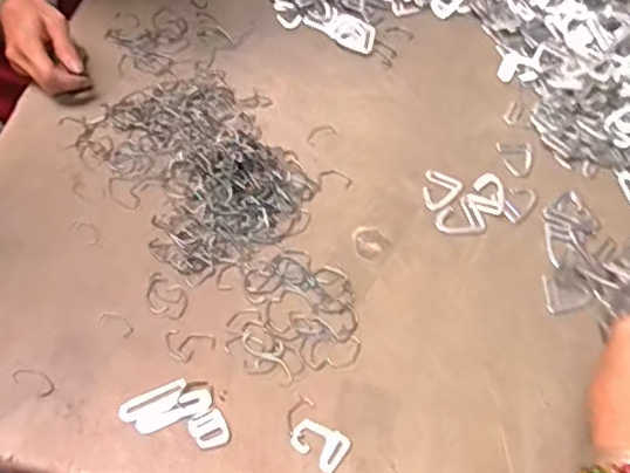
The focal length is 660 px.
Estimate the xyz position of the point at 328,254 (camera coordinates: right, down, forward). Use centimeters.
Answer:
(1.2, 1.7, 60.0)

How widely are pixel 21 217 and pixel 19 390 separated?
0.544 ft

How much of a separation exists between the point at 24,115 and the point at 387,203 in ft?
1.27

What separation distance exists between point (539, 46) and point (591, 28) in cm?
5.8

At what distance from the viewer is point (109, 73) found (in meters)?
0.72

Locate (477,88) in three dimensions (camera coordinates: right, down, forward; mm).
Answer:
(177, -162, 721)

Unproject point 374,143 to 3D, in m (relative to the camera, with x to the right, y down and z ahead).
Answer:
(0.061, -0.096, 0.678)

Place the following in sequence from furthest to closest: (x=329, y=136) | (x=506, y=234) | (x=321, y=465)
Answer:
(x=329, y=136) → (x=506, y=234) → (x=321, y=465)

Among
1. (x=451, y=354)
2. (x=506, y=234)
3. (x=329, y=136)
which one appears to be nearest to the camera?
(x=451, y=354)

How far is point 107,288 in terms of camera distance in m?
0.58

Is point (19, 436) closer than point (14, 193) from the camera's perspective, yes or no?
Yes

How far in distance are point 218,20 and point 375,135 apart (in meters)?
0.25

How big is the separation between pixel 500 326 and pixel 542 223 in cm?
12.0

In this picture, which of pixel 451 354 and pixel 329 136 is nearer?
pixel 451 354

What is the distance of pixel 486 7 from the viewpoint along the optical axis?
2.592 ft

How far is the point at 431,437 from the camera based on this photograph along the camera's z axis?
517 mm

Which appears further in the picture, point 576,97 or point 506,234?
point 576,97

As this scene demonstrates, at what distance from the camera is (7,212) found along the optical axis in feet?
2.02

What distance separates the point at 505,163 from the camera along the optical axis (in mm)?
663

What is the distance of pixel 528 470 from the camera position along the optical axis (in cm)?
50.8

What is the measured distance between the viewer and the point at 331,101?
710 millimetres

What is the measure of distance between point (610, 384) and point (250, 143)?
1.249 ft

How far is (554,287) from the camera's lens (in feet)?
1.92
